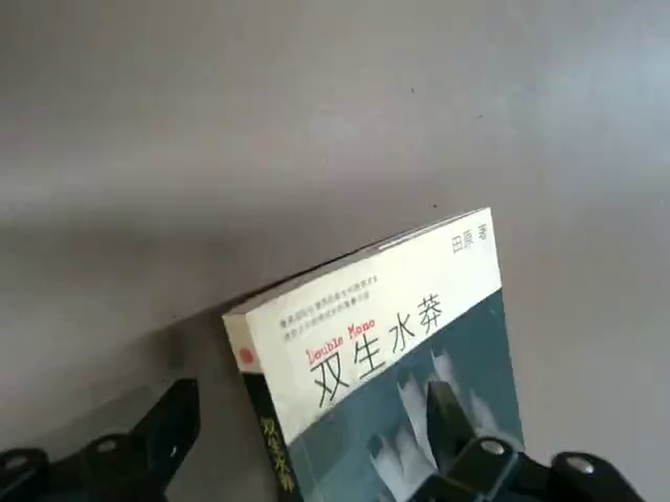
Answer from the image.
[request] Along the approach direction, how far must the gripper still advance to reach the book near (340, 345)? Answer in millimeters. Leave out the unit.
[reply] 9
